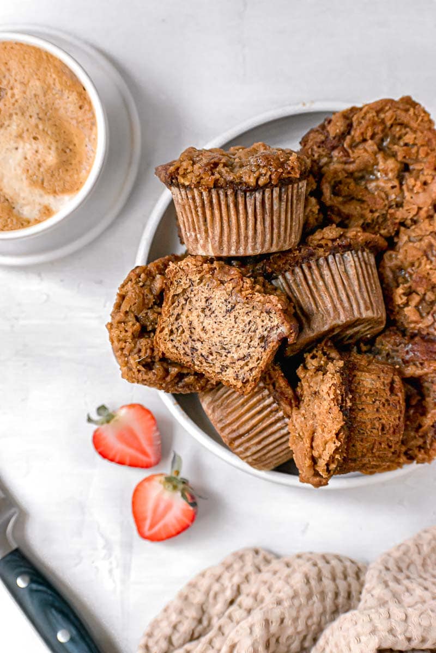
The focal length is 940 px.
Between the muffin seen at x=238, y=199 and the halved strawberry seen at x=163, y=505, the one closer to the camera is the muffin.
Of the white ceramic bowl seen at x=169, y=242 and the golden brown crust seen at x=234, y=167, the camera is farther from the white ceramic bowl.
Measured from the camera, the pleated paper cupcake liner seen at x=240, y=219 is 0.449 meters away.
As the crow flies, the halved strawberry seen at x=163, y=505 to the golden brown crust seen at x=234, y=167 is 0.222 meters.
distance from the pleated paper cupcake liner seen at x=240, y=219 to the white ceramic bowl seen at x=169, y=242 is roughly 0.088 meters
